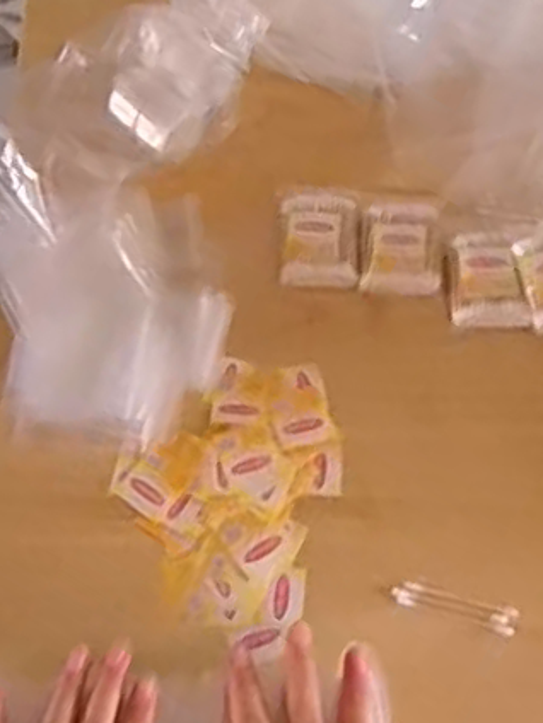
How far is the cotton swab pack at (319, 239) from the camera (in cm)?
73.2
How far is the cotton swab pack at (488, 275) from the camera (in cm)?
70.7
